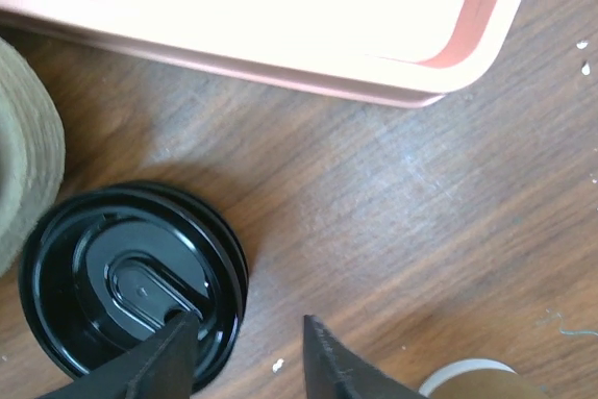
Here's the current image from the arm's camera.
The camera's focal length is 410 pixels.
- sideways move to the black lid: left by 5.3 cm
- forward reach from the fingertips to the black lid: 3.0 cm
